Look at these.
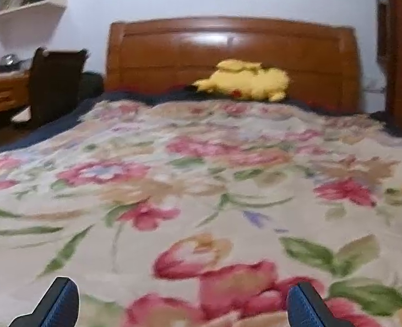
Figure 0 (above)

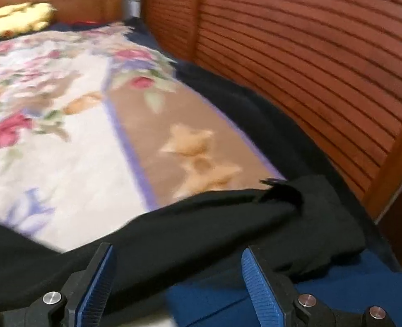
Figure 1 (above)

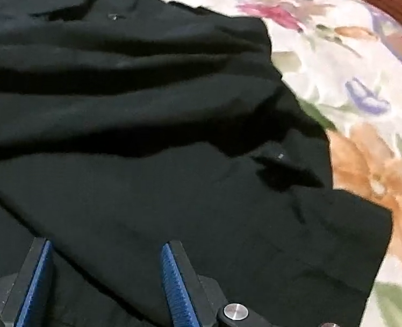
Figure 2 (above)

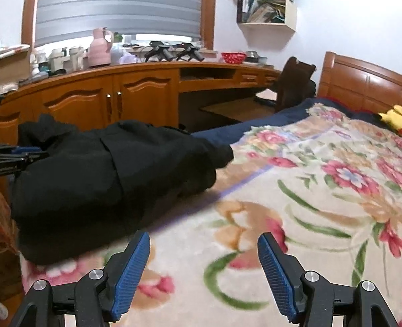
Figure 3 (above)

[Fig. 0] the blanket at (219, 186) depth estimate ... 65 cm
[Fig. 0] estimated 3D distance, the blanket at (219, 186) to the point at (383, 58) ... 161 cm
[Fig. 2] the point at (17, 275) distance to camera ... 8 cm
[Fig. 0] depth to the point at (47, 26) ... 197 cm
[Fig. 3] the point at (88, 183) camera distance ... 24 cm
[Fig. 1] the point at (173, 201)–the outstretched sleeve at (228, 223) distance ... 8 cm
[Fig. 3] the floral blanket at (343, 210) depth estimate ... 37 cm
